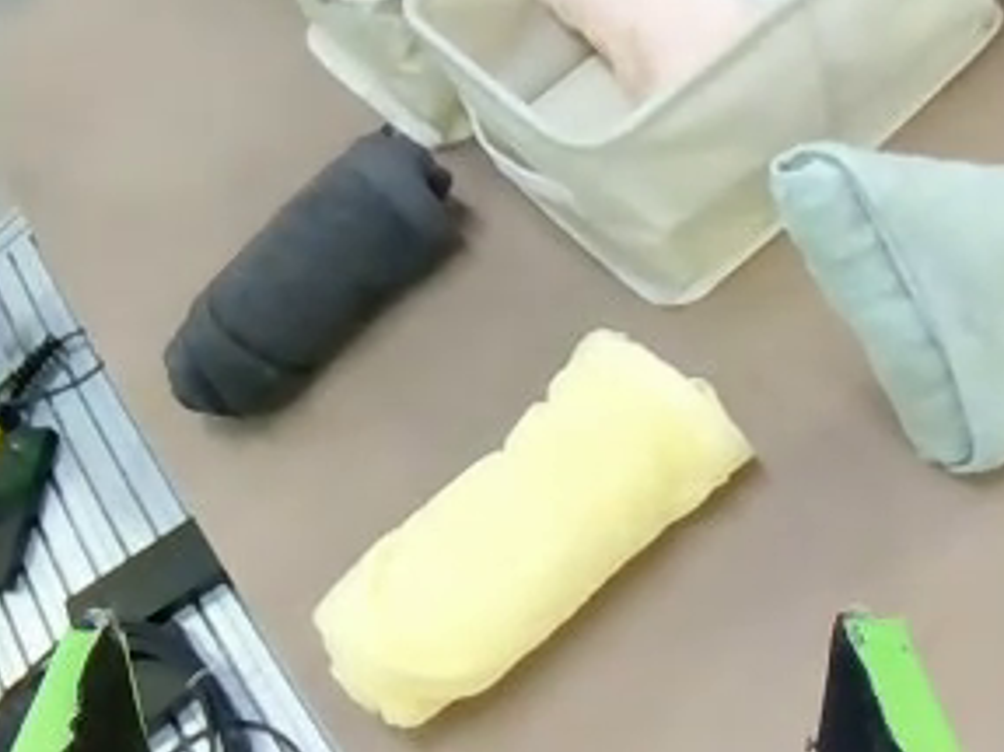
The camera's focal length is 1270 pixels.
**What width must the gripper clear to close on the yellow roll? [inches]**
3.3 inches.

**Work out how long the yellow roll is. [inches]**
8.6 inches.

**Where along the depth axis is the light blue cone towel at pixel (988, 285), counting from the camera? [inches]**
19.8 inches.

